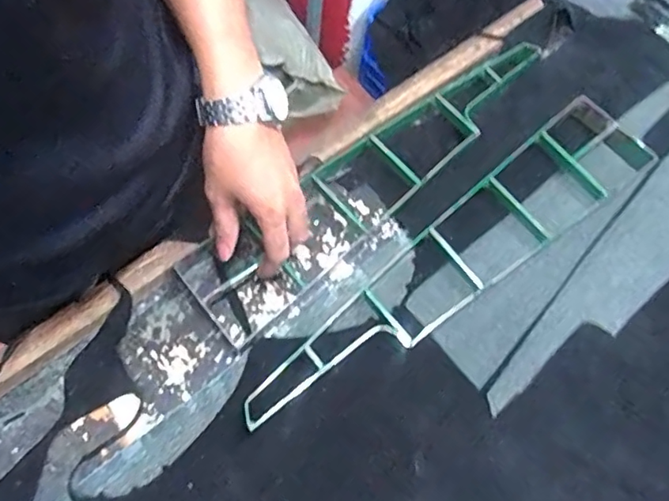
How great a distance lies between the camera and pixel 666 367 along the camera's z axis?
511 mm

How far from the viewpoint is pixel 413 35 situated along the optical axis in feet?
5.411

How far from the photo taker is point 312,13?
154.6 centimetres

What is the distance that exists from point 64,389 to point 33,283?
0.547ft

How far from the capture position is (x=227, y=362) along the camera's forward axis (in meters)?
0.505

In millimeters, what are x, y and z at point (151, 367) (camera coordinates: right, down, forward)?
(-167, 106, 499)

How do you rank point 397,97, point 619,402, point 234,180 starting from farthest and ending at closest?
1. point 397,97
2. point 619,402
3. point 234,180

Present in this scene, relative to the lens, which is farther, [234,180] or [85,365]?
[85,365]

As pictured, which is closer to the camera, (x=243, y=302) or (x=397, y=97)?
(x=243, y=302)

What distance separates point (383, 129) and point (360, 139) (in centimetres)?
3.5

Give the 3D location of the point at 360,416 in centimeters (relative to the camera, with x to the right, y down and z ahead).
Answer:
(2.2, 14.2, 46.8)

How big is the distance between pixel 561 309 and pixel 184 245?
1.209ft

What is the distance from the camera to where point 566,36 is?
2.324 ft

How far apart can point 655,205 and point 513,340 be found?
233 millimetres

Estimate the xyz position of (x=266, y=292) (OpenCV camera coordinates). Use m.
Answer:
(-0.066, 0.041, 0.536)

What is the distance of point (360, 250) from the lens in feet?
1.864

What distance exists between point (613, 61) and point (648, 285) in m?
0.304

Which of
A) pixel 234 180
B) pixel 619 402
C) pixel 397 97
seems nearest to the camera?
pixel 234 180

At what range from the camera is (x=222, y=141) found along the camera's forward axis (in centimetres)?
43.2

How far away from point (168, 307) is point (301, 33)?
1.174m

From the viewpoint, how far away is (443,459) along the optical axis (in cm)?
45.4

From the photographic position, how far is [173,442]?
45.1 centimetres

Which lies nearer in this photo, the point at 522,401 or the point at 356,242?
the point at 522,401
